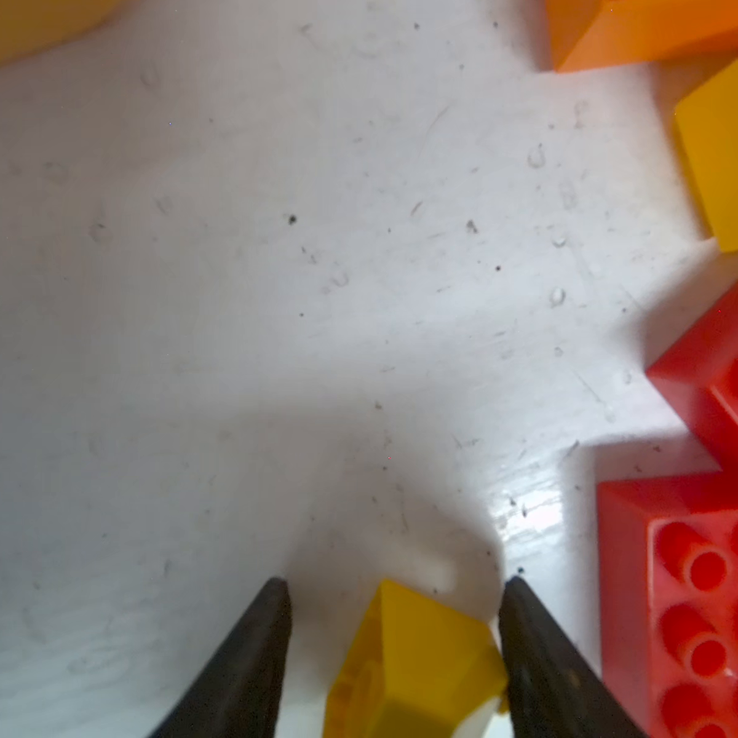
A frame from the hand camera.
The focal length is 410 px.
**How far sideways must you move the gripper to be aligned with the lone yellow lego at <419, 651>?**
Something like 0.005 metres right.

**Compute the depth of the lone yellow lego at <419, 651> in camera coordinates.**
Maybe 0.083 metres.

